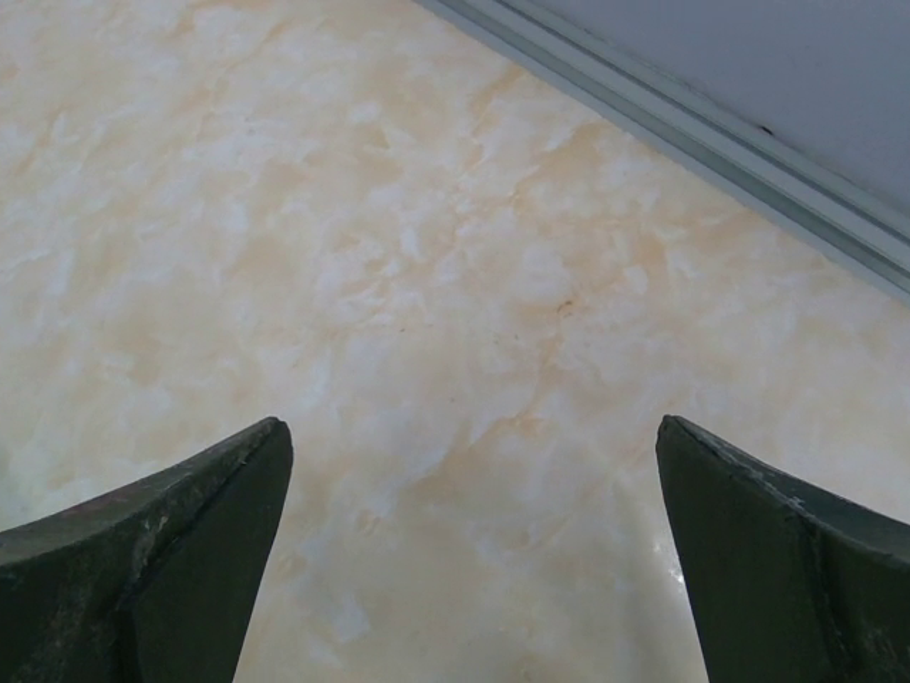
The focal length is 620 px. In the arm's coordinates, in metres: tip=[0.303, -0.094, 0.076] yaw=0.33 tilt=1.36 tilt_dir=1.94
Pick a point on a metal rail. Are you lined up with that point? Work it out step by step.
Metal rail: at (799, 171)
Spot straight below the gripper: (510, 493)
Gap right in the image ≈ 0.116 m
Gap up in the image ≈ 0.118 m
Image right, in the arm's axes = (cos(yaw), sin(yaw)) = (cos(0.33), sin(0.33)) = (0.946, 0.324)
Image up, in the arm's axes = (-sin(yaw), cos(yaw)) = (-0.324, 0.946)
Move = gap right * image right + gap up * image up = 0.116 * (0.946, 0.324) + 0.118 * (-0.324, 0.946) = (0.072, 0.149) m
Goal = tip + move = (0.303, -0.094) + (0.072, 0.149) = (0.375, 0.055) m
Length of the move = sqrt(0.072^2 + 0.149^2) = 0.165 m
Lined up (within 0.02 m)? 0.165 >= 0.02, so no
